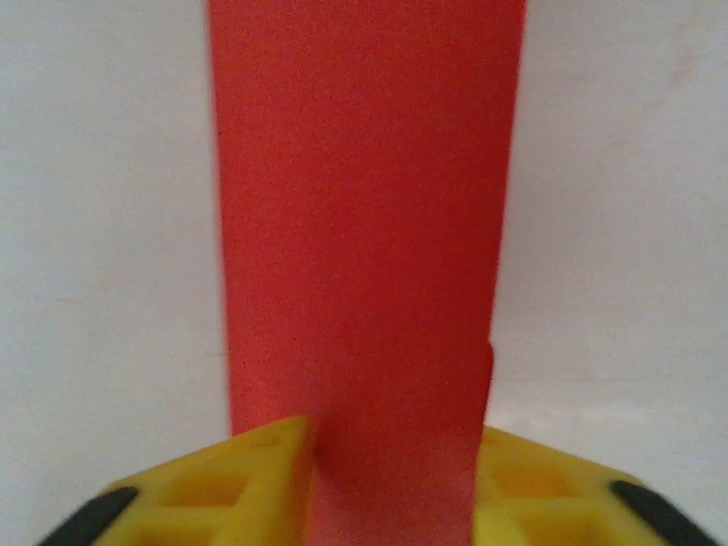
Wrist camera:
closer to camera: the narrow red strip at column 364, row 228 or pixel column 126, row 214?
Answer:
the narrow red strip at column 364, row 228
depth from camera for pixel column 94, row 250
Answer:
about 5.4 inches
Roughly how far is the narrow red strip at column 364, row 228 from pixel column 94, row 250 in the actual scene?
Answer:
about 3.8 inches
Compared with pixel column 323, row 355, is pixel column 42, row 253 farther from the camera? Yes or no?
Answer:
yes
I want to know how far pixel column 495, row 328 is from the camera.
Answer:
about 4.8 inches
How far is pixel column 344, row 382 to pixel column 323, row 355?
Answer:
about 0.3 inches
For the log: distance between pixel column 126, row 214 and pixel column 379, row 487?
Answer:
about 4.1 inches
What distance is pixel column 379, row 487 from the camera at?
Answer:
about 3.5 inches
